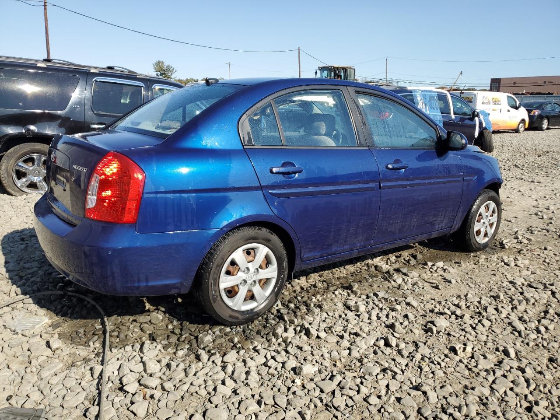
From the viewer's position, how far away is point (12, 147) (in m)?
6.68

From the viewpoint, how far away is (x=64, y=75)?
6758mm

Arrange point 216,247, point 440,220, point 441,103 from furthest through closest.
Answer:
point 441,103, point 440,220, point 216,247

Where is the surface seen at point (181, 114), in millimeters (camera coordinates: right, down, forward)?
(-698, -676, 3221)

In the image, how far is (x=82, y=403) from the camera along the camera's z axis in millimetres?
2398

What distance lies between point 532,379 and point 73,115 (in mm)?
6657

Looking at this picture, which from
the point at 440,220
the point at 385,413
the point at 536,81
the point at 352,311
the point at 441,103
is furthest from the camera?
the point at 536,81

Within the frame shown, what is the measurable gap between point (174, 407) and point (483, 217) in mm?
3833

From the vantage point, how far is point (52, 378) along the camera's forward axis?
2592 millimetres

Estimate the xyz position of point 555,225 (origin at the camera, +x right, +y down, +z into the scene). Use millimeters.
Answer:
(3659, 201, 6023)

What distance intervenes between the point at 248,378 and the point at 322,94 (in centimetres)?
222

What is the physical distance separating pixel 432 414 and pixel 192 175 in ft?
6.23

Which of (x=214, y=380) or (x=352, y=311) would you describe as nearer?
(x=214, y=380)

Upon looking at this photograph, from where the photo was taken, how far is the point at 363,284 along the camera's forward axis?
4.02 metres

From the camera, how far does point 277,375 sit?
2693mm

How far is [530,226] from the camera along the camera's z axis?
5.94m

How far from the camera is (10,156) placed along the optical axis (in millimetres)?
6621

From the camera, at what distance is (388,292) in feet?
12.6

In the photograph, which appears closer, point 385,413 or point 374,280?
point 385,413

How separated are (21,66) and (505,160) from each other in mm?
11490

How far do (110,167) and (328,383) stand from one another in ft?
5.87

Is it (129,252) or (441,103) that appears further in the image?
(441,103)

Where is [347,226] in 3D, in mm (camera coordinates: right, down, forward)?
(536, 130, 3598)
